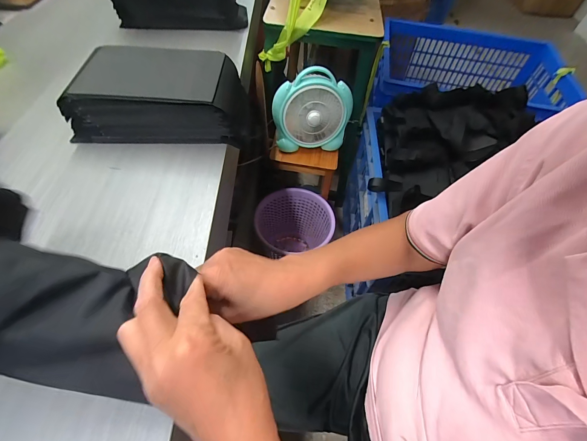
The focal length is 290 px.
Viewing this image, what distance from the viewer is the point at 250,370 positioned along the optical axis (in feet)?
0.687

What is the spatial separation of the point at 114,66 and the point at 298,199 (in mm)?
704

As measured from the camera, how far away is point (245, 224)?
1069mm

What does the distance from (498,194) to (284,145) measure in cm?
74.0

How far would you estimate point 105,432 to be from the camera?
29.2 centimetres

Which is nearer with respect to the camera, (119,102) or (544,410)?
(544,410)

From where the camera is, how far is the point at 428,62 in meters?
1.548

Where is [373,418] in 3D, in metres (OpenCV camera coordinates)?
(0.095, 0.236, 0.352)

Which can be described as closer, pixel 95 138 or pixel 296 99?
pixel 95 138

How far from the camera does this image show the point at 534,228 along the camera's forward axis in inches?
8.46

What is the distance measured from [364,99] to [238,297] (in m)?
1.457

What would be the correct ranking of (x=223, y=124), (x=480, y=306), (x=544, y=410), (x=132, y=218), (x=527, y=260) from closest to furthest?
1. (x=544, y=410)
2. (x=527, y=260)
3. (x=480, y=306)
4. (x=132, y=218)
5. (x=223, y=124)

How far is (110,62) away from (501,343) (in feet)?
2.036

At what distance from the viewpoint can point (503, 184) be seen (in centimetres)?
26.0

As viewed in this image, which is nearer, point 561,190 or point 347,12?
point 561,190

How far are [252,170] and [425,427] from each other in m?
0.835

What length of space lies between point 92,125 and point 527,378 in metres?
0.626

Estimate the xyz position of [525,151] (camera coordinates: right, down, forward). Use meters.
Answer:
(0.194, -0.058, 0.247)

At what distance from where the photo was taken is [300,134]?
0.971m

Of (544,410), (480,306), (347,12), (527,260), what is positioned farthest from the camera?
(347,12)

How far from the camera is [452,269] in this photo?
300 mm

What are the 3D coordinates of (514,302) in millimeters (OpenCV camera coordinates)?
(171, 63, 228)

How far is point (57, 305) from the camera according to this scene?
0.744ft
